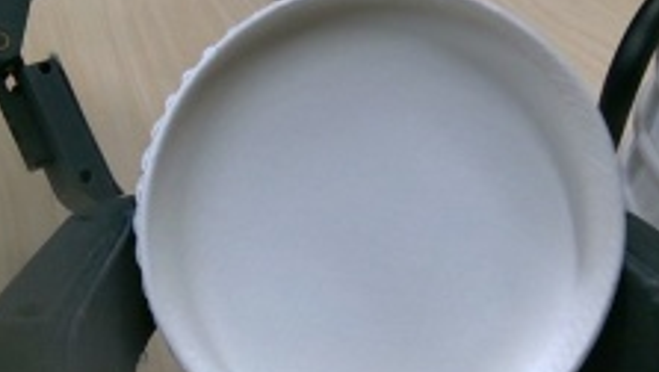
the spot at (338, 90) range from camera ... 80 mm
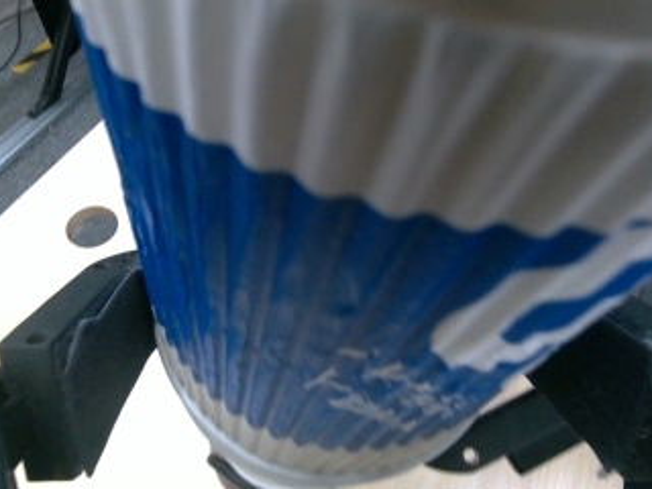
the spot at (642, 396) range from camera ... 71 mm
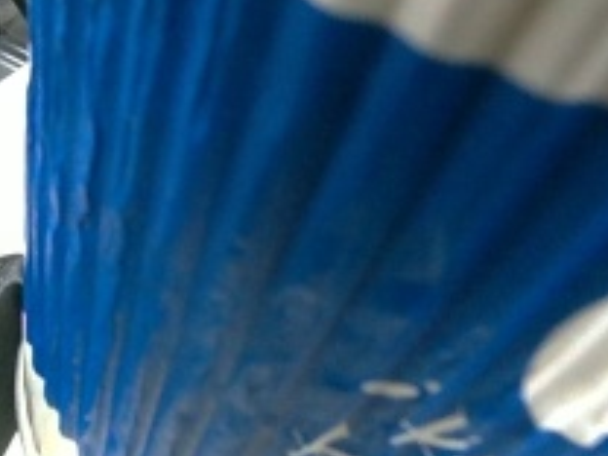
the spot at (401, 416) range from camera ... 53 mm
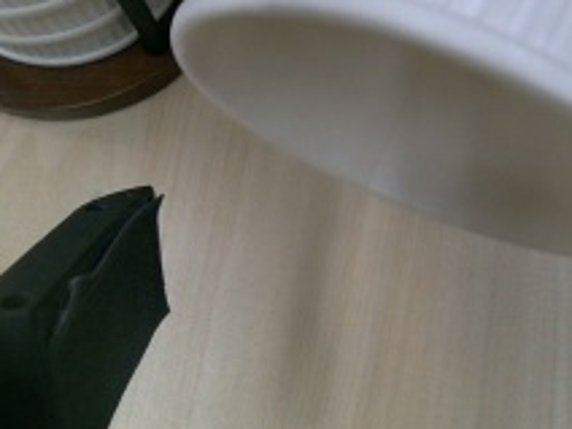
the spot at (133, 254) range from camera ... 83 mm
